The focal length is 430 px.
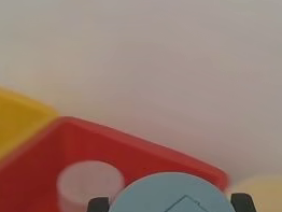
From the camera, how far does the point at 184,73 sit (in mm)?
389

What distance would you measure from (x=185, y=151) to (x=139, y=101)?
2.68 inches

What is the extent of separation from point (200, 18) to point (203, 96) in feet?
0.240

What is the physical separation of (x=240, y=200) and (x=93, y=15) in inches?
11.59

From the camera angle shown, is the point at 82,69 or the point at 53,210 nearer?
the point at 53,210

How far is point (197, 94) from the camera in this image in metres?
0.392

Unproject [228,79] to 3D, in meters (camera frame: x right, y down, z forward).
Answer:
(0.076, -0.023, 0.366)

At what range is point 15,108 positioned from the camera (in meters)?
0.431

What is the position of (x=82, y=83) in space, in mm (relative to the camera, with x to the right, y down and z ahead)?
(-62, -24, 455)

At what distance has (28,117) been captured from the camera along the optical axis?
1.394 feet

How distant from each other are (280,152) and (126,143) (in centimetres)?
13.6

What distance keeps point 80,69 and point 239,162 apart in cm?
18.9

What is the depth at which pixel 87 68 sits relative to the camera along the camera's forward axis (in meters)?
0.445

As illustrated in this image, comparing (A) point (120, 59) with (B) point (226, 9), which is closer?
(B) point (226, 9)

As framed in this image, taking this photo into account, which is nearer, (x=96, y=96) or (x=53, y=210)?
(x=53, y=210)

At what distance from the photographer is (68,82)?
463 mm

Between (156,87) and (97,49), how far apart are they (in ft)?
0.237

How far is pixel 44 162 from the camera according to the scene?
36.7 cm

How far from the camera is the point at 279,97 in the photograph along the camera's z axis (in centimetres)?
34.8

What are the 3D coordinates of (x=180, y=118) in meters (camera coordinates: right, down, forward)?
(0.038, 0.013, 0.413)

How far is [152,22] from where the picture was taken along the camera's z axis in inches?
15.05
